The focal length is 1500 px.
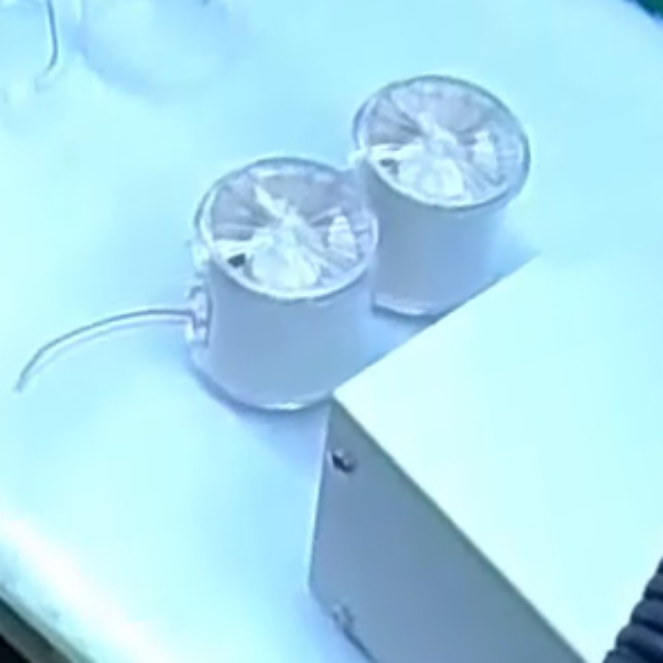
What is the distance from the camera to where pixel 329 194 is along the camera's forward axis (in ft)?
1.49

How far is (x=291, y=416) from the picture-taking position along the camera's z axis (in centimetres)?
46.8

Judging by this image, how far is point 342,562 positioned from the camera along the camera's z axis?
1.341 feet

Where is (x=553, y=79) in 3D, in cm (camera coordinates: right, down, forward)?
(9.3, -10.5, 62.5)

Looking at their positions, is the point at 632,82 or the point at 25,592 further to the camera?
the point at 632,82

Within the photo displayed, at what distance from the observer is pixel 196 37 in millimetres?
570

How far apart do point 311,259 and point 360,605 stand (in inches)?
3.98

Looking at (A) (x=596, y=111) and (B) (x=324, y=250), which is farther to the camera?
(A) (x=596, y=111)

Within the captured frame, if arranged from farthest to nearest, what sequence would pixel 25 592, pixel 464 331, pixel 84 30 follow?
1. pixel 464 331
2. pixel 84 30
3. pixel 25 592

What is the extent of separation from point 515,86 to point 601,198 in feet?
0.20

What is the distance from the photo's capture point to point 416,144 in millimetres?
470

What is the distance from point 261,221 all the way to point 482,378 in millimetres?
254

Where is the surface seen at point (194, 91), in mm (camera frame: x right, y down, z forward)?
(-52, -91, 564)

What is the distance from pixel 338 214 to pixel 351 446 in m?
0.10

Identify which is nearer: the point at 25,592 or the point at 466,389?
the point at 25,592

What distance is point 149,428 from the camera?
482 mm

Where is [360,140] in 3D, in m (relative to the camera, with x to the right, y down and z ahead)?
(0.009, -0.060, 0.471)

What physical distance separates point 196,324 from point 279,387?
3.3 centimetres

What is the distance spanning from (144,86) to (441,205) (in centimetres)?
15.3

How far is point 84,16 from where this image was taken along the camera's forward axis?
1.817 ft

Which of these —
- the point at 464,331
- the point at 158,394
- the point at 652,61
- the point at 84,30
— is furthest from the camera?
the point at 464,331

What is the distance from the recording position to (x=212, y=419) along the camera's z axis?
47.5 centimetres

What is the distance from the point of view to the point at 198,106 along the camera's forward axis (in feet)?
1.83
